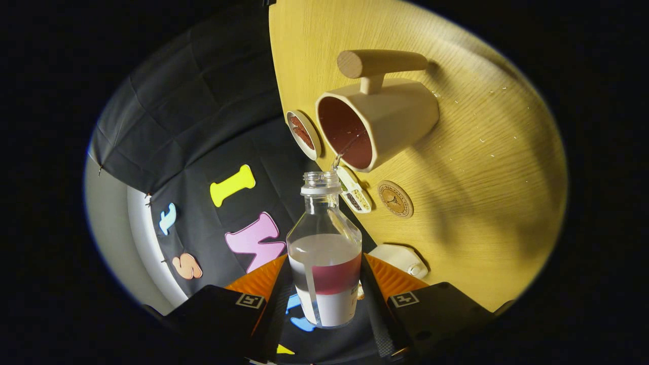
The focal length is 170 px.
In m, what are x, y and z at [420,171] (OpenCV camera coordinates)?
(0.128, -0.029, 0.211)

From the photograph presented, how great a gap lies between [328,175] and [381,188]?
24.3 centimetres

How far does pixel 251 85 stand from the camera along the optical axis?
66.7cm

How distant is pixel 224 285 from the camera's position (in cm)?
58.6

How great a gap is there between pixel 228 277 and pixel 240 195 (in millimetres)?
493

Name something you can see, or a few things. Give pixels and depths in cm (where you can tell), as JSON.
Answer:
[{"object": "wooden table", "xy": [481, 177]}, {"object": "round cork coaster", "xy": [395, 198], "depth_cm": 30.9}, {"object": "cream cup", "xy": [377, 118]}, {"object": "small round dish", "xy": [303, 134]}, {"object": "thick wooden handle", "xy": [383, 63]}, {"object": "small white dish", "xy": [353, 190]}]

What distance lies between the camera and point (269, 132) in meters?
0.88

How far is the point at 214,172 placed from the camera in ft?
2.61

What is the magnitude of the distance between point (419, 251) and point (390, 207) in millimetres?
156

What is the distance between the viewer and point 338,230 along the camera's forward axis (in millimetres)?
115

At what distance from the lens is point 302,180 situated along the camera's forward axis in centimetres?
76.7

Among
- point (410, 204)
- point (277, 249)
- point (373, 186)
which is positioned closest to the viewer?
point (410, 204)

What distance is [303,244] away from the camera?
0.363ft

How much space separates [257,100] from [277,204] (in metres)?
0.70

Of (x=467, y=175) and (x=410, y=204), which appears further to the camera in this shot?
(x=410, y=204)

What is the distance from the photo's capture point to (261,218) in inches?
27.84

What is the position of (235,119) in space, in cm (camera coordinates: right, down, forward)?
(-56.2, -47.7, 79.2)
